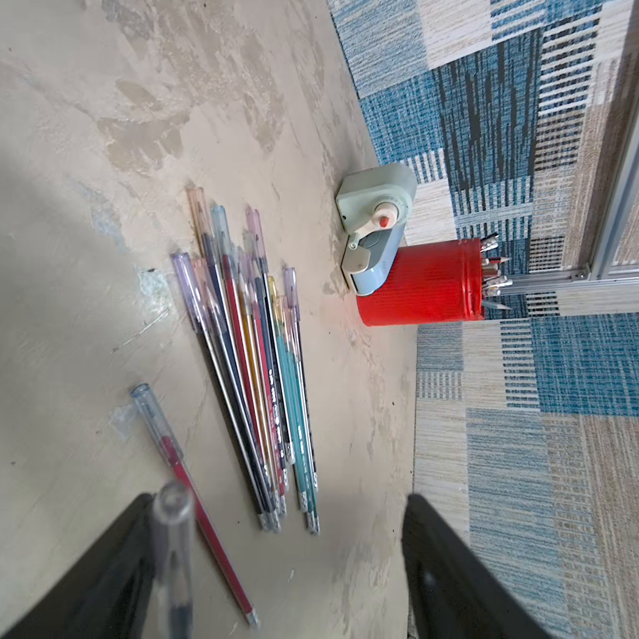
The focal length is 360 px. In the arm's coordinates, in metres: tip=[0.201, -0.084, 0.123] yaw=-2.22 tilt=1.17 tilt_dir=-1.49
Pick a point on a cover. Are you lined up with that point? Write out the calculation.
Cover: at (172, 531)
Spot straight below the gripper: (59, 467)
Gap right in the picture ~ -0.020 m, ignoring height (the point only appears right of the landing spot because of the viewpoint)
Gap up in the picture ~ -0.002 m
Picture right, in the arm's axes = (cos(yaw), sin(yaw)) = (cos(-2.22), sin(-2.22)) = (-0.605, -0.797)
Picture up, in the arm's axes = (-sin(yaw), cos(yaw)) = (0.797, -0.605)
Move = gap right * picture right + gap up * picture up = -0.020 * (-0.605, -0.797) + (-0.002) * (0.797, -0.605) = (0.011, 0.017) m
New position = tip + move = (0.201, -0.084) + (0.011, 0.017) = (0.212, -0.067) m
Distance to move = sqrt(0.011**2 + 0.017**2) = 0.02025 m
Lined up (within 0.02 m)? 0.02025 >= 0.02, so no
